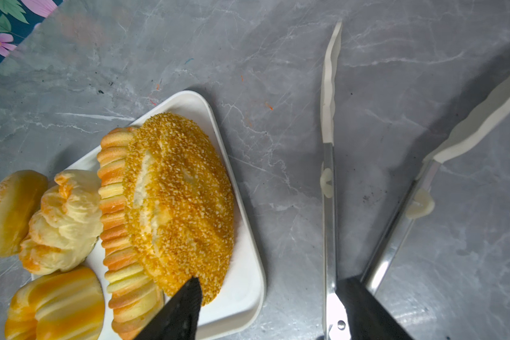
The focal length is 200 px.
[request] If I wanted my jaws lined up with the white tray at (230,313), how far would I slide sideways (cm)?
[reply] Left 3.5cm
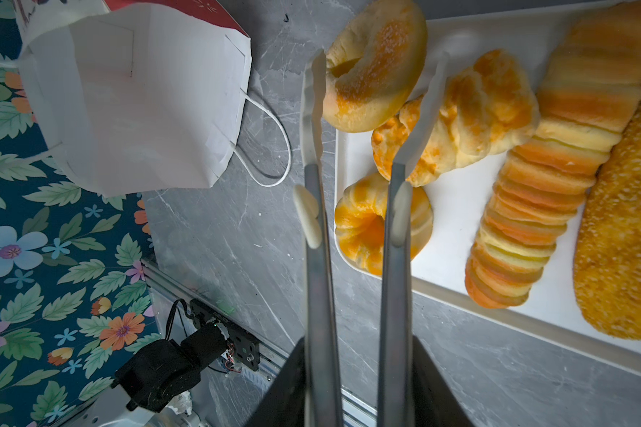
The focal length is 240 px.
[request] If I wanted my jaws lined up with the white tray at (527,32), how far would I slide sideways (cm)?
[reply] Right 11.8cm
